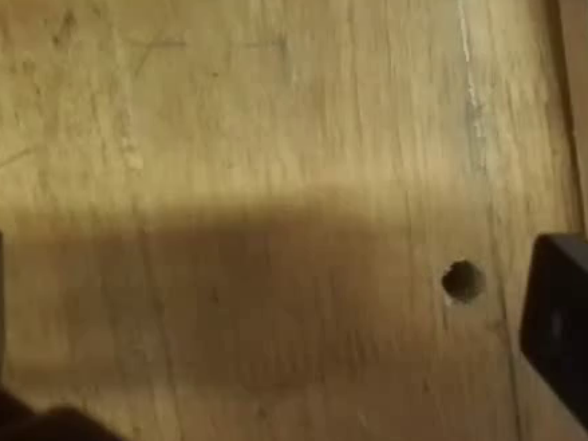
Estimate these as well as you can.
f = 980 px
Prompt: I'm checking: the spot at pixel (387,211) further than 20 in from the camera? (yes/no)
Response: no

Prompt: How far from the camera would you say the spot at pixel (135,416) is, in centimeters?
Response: Close to 22.9 cm.

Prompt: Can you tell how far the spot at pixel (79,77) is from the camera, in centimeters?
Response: Around 21.6 cm.

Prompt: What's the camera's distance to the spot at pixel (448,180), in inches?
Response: 9.3 in, roughly.

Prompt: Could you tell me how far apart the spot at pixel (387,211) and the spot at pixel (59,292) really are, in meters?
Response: My estimate is 0.077 m.

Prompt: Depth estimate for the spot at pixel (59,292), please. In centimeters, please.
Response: The camera is 22.2 cm from the spot at pixel (59,292).

